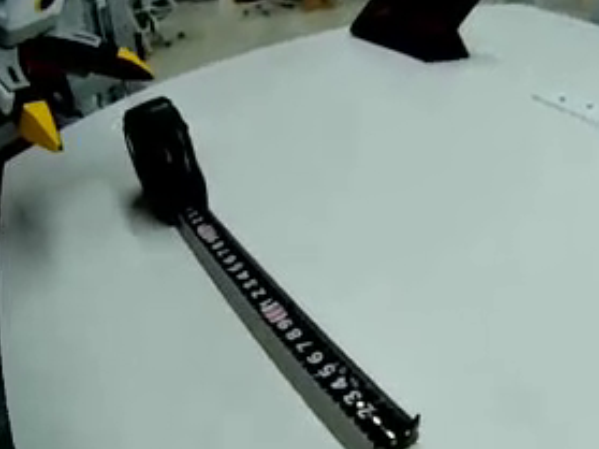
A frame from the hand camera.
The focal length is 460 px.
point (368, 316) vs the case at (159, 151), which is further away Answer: the case at (159, 151)
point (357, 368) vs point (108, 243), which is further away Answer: point (108, 243)
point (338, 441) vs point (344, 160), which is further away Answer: point (344, 160)
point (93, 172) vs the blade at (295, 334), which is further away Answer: point (93, 172)
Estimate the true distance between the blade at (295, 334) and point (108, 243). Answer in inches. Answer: 7.3 inches
